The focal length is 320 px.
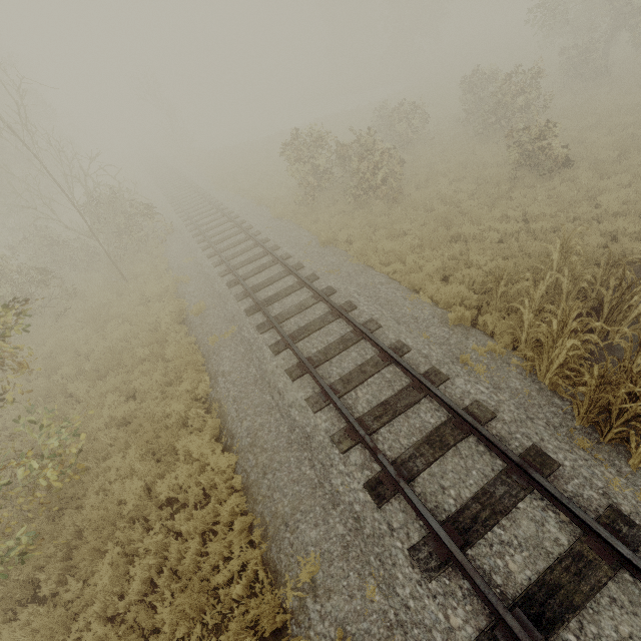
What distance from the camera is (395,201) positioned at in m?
13.4

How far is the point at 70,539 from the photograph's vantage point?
623cm

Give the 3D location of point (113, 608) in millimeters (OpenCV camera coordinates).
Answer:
(-3337, 4647, 5172)

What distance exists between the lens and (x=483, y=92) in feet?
59.3

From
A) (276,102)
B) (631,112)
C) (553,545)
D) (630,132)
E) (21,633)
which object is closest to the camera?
(553,545)

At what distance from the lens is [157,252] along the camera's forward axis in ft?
51.7

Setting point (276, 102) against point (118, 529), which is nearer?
point (118, 529)

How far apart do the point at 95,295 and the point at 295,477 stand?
1253cm

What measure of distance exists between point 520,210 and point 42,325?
60.2ft

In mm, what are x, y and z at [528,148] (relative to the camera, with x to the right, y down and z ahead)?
(7888, -6519, 12164)

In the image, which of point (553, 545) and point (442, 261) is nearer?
point (553, 545)

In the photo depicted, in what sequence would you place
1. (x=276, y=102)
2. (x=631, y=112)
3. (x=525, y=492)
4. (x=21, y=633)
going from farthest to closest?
(x=276, y=102), (x=631, y=112), (x=21, y=633), (x=525, y=492)

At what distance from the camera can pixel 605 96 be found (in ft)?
52.6

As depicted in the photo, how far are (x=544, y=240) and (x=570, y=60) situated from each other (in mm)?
18506

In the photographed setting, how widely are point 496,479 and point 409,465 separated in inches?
48.5

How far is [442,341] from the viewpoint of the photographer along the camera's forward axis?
7.12m

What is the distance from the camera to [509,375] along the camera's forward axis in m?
6.09

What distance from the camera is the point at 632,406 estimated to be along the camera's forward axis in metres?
4.25

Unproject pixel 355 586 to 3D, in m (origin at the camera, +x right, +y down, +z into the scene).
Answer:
(0.47, 3.59, 4.33)

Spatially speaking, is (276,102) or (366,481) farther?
(276,102)
